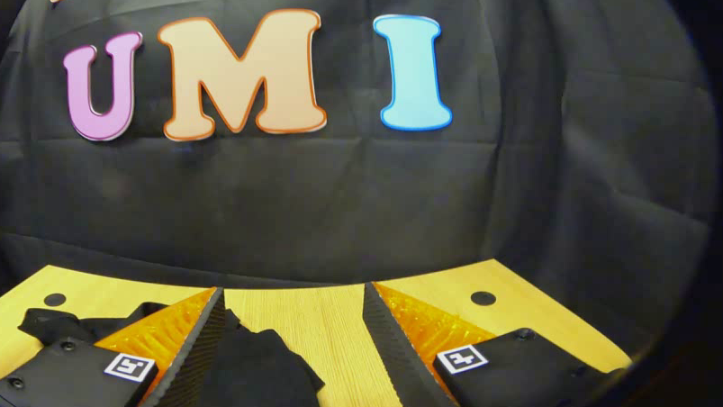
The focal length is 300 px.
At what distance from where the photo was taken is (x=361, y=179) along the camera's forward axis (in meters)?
0.654

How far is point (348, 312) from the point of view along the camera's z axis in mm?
518

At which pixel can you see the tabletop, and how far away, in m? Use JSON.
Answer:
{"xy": [334, 340], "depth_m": 0.434}

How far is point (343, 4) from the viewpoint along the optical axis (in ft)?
1.774

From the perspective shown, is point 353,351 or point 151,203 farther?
point 151,203

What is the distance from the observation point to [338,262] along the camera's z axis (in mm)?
699

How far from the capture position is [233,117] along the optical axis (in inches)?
22.50

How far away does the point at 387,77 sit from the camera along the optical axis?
23.78 inches

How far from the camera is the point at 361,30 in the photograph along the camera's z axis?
56.5 centimetres

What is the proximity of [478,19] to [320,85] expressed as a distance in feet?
1.624

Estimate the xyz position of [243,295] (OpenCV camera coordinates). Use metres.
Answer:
(-0.223, 0.212, 0.533)

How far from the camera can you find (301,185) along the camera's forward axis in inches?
25.13

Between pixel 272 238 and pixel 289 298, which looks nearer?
pixel 289 298

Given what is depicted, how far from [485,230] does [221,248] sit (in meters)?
0.666

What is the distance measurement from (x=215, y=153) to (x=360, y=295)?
1.526ft

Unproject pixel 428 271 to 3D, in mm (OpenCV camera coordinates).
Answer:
(178, 193, 736)

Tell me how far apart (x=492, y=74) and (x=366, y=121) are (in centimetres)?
37.0

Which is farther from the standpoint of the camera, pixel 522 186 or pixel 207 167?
pixel 522 186
